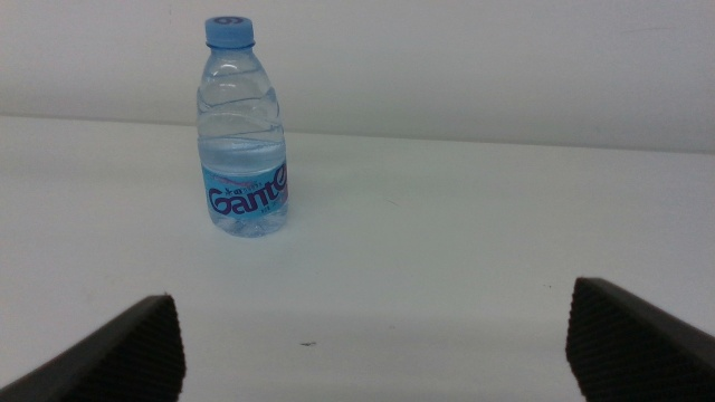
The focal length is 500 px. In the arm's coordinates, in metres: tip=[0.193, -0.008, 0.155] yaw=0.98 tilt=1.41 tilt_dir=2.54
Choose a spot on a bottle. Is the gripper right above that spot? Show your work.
Bottle: at (241, 141)
Going straight down, the gripper lands: below the image
Offset right in the image ≈ -0.086 m
Offset up in the image ≈ 0.254 m
Image right, in the arm's axes = (cos(yaw), sin(yaw)) = (cos(0.98), sin(0.98)) = (0.557, 0.830)
Image up, in the arm's axes = (-sin(yaw), cos(yaw)) = (-0.830, 0.557)
Move = offset right * image right + offset up * image up = -0.086 * (0.557, 0.830) + 0.254 * (-0.830, 0.557) = (-0.259, 0.070) m
Target = tip + move = (0.193, -0.008) + (-0.259, 0.070) = (-0.066, 0.062) m
Distance to move = sqrt((-0.259)^2 + 0.070^2) = 0.268 m
Lined up (within 0.02 m)? 0.268 >= 0.02, so no
